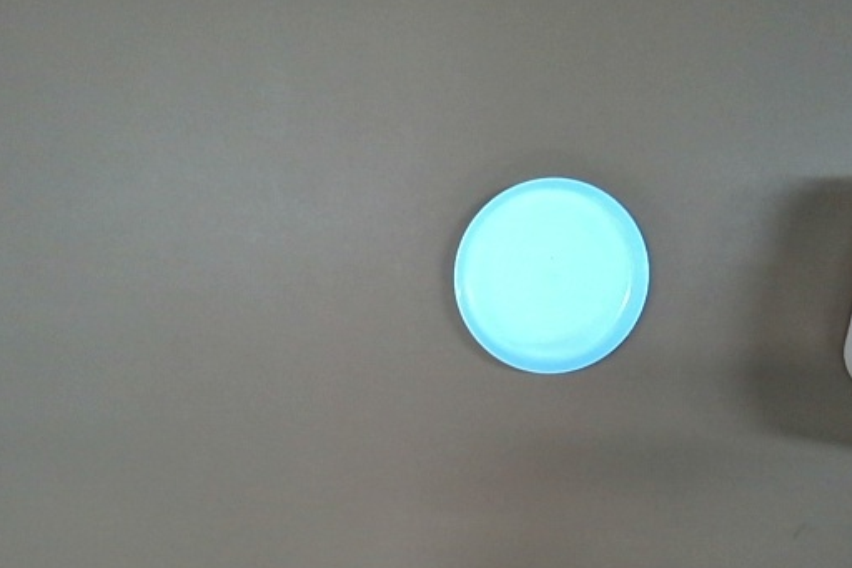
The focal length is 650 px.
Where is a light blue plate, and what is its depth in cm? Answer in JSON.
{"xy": [551, 269], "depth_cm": 62.4}
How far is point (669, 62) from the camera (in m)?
0.59
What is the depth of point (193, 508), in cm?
68.7
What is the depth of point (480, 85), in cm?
60.4
